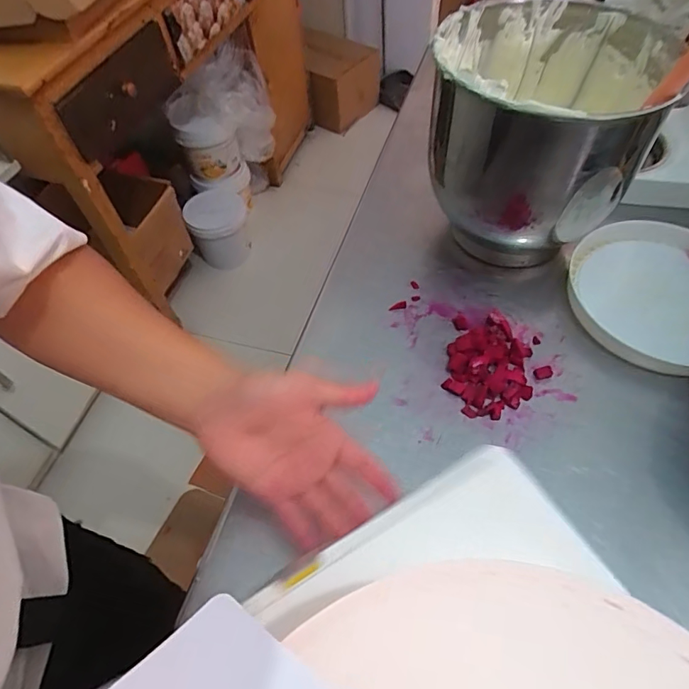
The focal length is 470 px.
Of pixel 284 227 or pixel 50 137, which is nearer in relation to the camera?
pixel 50 137

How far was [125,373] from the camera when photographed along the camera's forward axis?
32.1 centimetres

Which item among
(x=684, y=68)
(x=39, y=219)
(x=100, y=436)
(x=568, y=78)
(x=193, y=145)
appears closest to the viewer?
(x=39, y=219)

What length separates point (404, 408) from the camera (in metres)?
0.470

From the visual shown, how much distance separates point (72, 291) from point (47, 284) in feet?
0.047

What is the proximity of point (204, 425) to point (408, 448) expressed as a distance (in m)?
0.199

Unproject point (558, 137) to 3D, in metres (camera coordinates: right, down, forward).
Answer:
(0.184, -0.177, 0.406)

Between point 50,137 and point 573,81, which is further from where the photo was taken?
point 50,137

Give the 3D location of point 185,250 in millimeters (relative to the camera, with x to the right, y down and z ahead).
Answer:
(-475, -281, 1461)

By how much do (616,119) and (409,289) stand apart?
257mm

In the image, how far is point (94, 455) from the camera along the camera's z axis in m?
1.307

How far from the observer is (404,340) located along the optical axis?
0.515 meters

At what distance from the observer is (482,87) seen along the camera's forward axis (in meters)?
0.393

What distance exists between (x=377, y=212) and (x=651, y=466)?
47.6cm

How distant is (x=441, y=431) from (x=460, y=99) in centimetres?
30.0

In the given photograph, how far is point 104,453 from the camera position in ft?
4.282

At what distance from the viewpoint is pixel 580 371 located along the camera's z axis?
1.564ft

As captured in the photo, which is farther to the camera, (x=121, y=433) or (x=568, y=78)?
(x=121, y=433)

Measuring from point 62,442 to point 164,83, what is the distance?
932mm

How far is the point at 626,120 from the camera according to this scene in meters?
0.375

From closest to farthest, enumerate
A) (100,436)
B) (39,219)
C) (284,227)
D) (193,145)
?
(39,219) < (100,436) < (193,145) < (284,227)

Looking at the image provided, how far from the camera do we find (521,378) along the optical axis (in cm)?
47.2

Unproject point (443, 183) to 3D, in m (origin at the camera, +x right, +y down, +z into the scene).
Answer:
(0.110, -0.178, 0.529)
